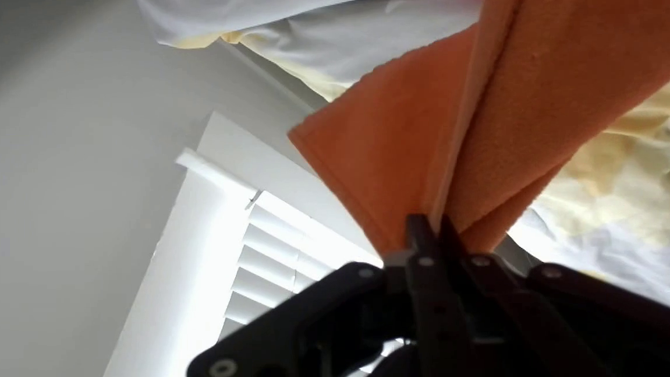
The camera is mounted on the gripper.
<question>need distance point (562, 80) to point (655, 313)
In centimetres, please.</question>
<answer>Best guess: 8.3 centimetres.</answer>
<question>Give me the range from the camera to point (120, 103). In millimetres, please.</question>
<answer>The camera is 776 millimetres from point (120, 103).</answer>
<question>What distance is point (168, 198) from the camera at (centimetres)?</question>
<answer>It's about 77.2 centimetres away.</answer>
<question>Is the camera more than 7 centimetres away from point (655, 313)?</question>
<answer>Yes</answer>
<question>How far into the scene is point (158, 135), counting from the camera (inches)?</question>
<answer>About 31.6 inches.</answer>
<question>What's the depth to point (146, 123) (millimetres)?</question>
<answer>Around 796 millimetres.</answer>
